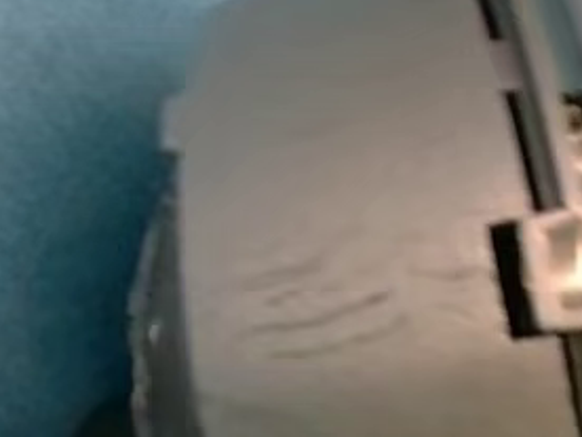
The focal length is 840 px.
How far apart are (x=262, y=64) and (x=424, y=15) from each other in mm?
16

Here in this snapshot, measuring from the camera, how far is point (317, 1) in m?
0.084

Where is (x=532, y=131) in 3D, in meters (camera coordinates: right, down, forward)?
(0.020, -0.007, 0.068)

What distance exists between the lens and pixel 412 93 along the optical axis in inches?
2.83

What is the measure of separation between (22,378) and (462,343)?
5.3cm

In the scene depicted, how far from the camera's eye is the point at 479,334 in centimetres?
6.1

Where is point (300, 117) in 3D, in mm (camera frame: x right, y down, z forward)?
(1, -9, 72)

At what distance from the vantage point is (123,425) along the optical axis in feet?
0.296

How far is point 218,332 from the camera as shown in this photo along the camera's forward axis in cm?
6.5

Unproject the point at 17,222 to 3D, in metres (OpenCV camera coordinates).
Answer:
(-0.031, 0.001, 0.098)

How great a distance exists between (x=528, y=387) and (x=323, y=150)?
2.5cm

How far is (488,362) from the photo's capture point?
61 mm

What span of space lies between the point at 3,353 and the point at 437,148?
0.053m

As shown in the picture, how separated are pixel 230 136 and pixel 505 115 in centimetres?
2.3

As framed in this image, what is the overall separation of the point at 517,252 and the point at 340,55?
0.083ft

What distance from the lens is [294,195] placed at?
0.223 ft

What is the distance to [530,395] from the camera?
0.060 m

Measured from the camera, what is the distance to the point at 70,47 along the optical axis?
11.1cm
